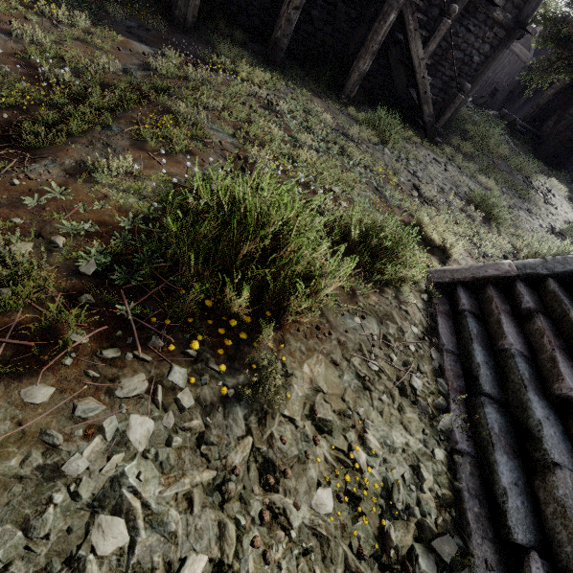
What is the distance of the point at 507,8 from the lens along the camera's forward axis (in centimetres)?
988

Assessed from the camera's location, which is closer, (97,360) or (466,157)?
(97,360)

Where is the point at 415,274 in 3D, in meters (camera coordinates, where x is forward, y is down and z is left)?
(4.08, -0.16, -1.70)

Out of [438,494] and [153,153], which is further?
[153,153]

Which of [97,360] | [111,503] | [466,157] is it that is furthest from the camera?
[466,157]

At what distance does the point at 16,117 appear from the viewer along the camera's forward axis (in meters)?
3.74

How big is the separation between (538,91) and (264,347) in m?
51.3

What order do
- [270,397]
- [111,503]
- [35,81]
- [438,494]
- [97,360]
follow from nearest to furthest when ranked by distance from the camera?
[111,503] < [97,360] < [270,397] < [438,494] < [35,81]

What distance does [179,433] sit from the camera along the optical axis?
1.83 meters

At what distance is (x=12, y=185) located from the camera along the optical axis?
251 cm

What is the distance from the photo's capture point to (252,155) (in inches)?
169

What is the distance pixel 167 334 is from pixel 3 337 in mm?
893

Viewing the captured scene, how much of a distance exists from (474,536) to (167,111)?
18.4ft

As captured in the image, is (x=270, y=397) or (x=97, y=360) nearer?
(x=97, y=360)

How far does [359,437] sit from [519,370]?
1.84m

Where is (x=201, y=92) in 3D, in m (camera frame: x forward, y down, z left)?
(4.92, -3.15, 1.38)

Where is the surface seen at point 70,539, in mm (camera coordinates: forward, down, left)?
(1379, 1140, 973)

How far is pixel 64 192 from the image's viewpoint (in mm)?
2592

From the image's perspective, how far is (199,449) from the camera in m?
1.83

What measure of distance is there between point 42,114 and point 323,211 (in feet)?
11.9

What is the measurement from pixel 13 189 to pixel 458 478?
4300mm

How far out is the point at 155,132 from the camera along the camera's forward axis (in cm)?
359

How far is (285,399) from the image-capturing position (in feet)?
7.46
